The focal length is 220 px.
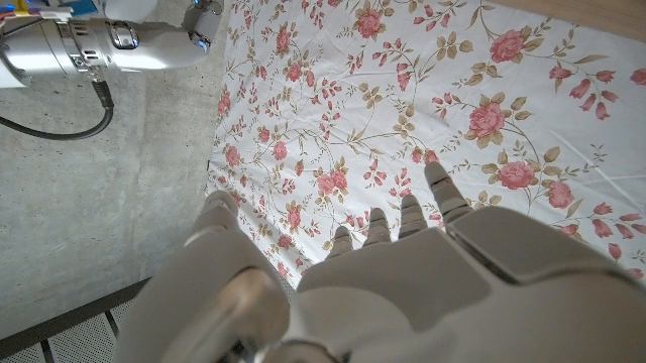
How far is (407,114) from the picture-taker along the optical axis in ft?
1.635

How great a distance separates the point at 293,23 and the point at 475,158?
1.909 feet

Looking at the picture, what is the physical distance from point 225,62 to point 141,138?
37.8cm

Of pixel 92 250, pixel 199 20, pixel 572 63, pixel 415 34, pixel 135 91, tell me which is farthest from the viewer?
pixel 92 250

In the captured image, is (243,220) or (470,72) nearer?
(470,72)

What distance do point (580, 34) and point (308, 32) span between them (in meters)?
0.548

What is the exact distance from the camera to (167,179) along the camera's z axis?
0.877m

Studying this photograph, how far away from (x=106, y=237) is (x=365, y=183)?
96.2 cm

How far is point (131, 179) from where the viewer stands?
0.788m

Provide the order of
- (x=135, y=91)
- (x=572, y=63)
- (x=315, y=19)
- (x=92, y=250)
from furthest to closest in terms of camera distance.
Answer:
(x=92, y=250)
(x=135, y=91)
(x=315, y=19)
(x=572, y=63)

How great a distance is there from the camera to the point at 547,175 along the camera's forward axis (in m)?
0.380

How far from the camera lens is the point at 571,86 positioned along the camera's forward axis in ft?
1.170

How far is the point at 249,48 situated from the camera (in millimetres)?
749

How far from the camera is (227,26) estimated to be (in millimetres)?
793

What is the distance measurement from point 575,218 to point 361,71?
0.481 m

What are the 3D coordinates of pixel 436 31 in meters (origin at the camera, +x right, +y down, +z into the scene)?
(0.229, -0.299, 0.453)

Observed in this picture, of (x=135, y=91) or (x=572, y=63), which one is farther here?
(x=135, y=91)

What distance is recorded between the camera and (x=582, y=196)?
0.359 m

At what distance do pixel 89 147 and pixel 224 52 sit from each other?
0.502 metres

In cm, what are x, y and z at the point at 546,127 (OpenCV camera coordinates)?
(37.6, -10.0, 37.6)

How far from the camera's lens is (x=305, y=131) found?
0.661 meters

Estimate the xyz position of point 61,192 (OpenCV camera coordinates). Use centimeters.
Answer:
(-78.6, 0.0, 67.0)

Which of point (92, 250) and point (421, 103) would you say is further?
point (92, 250)
